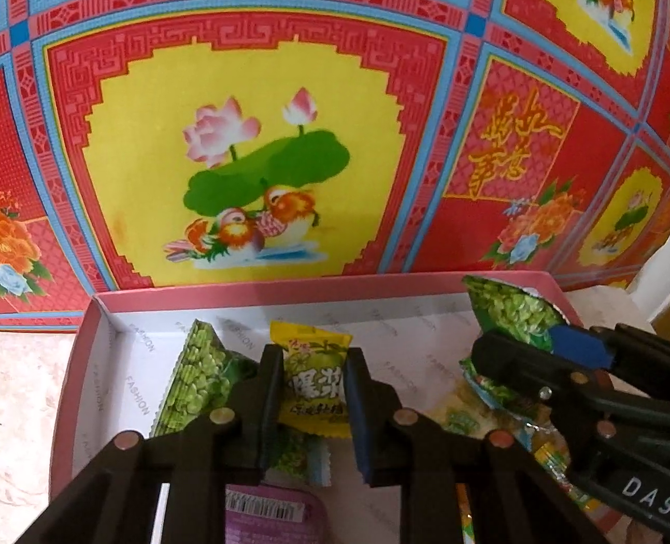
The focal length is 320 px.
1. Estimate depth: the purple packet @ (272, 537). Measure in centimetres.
8.1 cm.
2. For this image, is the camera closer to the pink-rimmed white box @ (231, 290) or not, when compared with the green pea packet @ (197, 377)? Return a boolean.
False
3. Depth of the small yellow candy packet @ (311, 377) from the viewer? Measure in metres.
0.108 m.
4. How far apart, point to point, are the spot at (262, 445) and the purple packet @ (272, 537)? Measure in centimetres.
5.1 cm.
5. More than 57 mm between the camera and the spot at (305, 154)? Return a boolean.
True
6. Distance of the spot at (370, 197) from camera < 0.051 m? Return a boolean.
False
